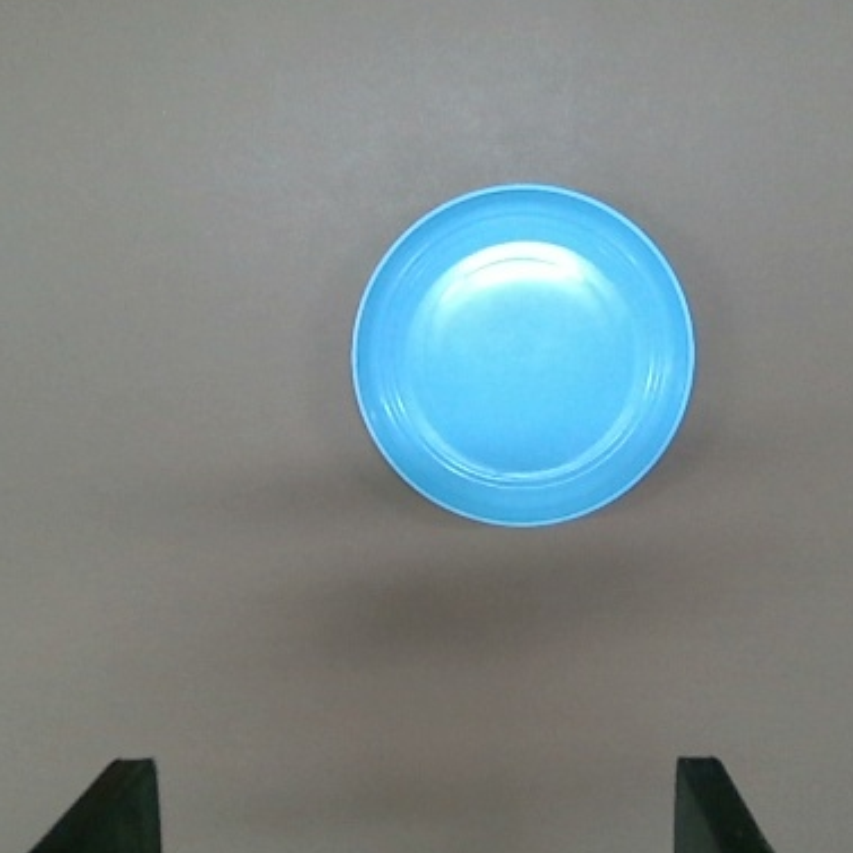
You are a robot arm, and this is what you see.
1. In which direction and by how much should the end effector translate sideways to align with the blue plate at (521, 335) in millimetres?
right: 37
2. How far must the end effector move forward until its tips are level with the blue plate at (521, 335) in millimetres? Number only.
369
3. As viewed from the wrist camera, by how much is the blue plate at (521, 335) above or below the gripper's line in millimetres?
up: 96
